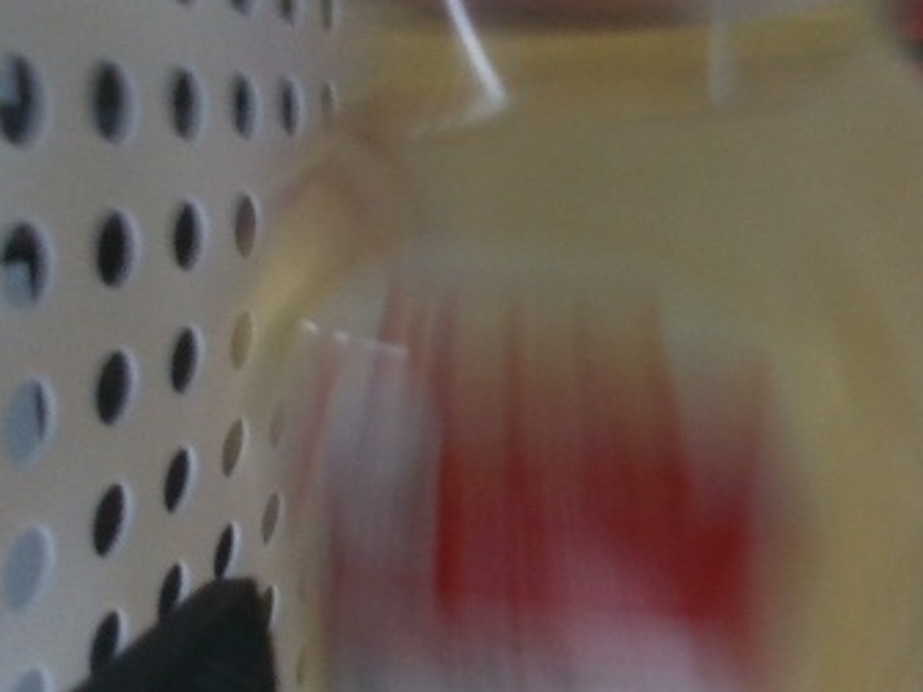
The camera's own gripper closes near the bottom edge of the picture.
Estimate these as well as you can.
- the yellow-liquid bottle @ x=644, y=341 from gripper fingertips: 100 millimetres.
